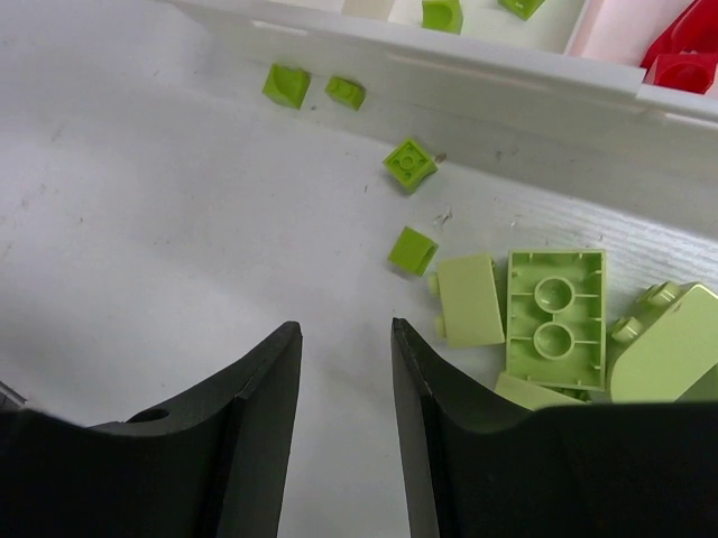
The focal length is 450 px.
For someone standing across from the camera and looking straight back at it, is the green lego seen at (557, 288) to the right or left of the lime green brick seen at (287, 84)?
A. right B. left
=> B
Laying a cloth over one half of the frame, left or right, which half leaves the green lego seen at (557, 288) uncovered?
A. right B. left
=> B
